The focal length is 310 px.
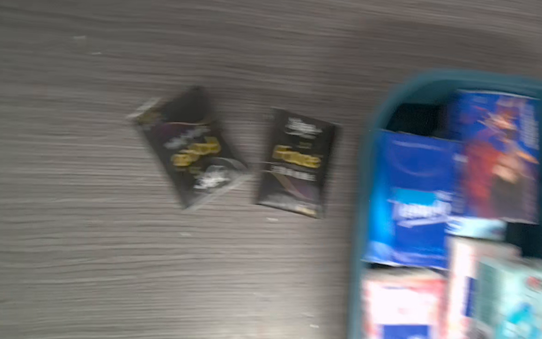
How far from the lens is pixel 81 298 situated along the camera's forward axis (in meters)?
0.230

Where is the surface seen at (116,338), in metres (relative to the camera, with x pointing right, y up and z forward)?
(-0.104, -0.110, 0.229)

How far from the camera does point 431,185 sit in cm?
16.9

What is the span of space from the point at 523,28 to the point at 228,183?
0.867 ft

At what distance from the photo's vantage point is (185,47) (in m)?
0.233

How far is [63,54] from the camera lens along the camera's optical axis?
233 mm

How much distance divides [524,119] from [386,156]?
0.093m

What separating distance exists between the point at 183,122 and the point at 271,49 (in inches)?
3.17

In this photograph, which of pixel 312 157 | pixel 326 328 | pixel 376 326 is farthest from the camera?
pixel 326 328

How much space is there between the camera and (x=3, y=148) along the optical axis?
0.762ft

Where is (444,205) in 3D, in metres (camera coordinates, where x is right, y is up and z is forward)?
(0.103, -0.020, 0.168)

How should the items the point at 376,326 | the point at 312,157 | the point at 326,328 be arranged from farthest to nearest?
the point at 326,328 → the point at 312,157 → the point at 376,326

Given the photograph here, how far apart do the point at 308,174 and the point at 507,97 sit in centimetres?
13.2

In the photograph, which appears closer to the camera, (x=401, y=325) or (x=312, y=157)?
(x=401, y=325)

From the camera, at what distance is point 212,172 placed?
20.9cm

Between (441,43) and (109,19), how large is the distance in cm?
24.1

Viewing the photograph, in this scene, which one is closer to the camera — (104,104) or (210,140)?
(210,140)

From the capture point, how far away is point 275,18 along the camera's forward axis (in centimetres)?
23.3

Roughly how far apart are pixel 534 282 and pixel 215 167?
21.4 cm

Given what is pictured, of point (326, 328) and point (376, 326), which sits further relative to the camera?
point (326, 328)

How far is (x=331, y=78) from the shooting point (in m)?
0.232

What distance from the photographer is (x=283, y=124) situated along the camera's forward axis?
20.9 cm

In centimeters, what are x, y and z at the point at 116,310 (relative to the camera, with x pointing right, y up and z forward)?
(-10.4, -9.2, 23.0)
